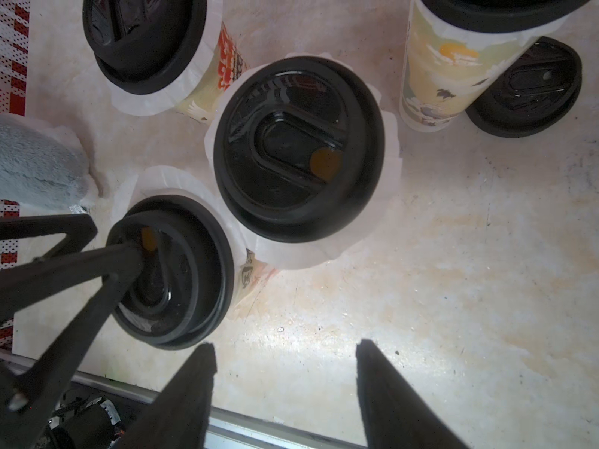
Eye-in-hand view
In the tool frame, the up-or-down offset from the tool line to the black lid at <298, 152> is 6.2 centimeters up.
The forward distance from the fingertips along the tool axis to the black lid at <298, 152> is 5.8 centimeters.
To line the gripper up with the black lid at <298, 152>, it needs to move 0.7 centimeters to the right.
